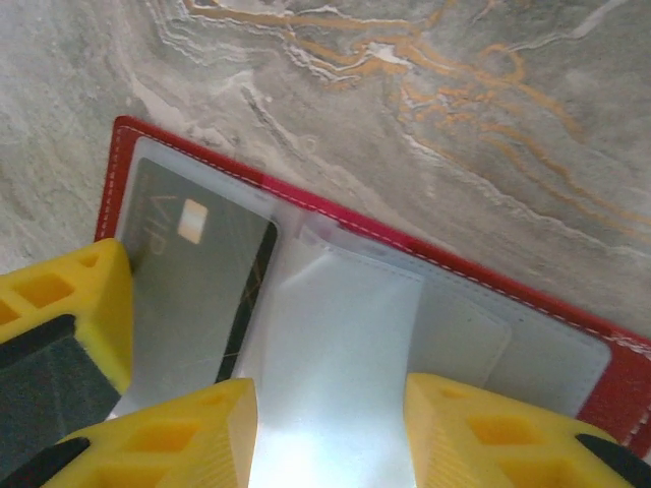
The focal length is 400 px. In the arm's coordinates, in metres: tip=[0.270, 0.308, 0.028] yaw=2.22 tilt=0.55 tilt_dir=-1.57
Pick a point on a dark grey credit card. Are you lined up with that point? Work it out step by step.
Dark grey credit card: pixel (199, 249)
Going straight down, the gripper lands at: (347, 377)
Gap right in the picture ≈ -0.046 m
Gap up in the picture ≈ 0.031 m
Picture right, in the arm's axes = (cos(yaw), sin(yaw)) = (cos(2.22), sin(2.22)) = (-0.605, 0.797)
Picture up, in the arm's axes = (-sin(yaw), cos(yaw)) = (-0.797, -0.605)
Move = gap right × picture right + gap up × picture up = -0.046 × (-0.605, 0.797) + 0.031 × (-0.797, -0.605) = (0.003, -0.055) m
Target = tip + move = (0.270, 0.308) + (0.003, -0.055) = (0.273, 0.253) m
Length of the move = √(0.003² + (-0.055)²) = 0.055 m
Lined up (within 0.02 m)? 0.055 ≥ 0.02, so no
